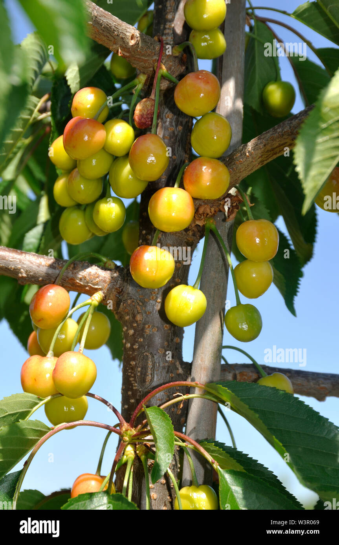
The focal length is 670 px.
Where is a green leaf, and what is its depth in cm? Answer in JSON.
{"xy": [246, 465], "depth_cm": 29.3}
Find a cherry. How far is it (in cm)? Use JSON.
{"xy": [197, 93], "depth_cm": 29.0}
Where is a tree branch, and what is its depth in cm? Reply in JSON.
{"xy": [295, 376], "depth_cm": 37.4}
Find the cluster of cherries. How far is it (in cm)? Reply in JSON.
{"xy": [61, 355], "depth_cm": 29.8}
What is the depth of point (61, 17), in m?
0.140
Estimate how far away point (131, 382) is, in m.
0.324
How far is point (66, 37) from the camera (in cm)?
13.9
